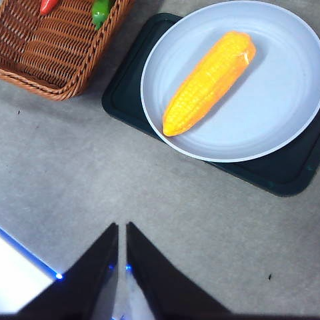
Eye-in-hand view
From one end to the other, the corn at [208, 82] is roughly 14 cm.
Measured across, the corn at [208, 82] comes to 4 cm.
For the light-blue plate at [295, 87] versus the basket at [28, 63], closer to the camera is the light-blue plate.
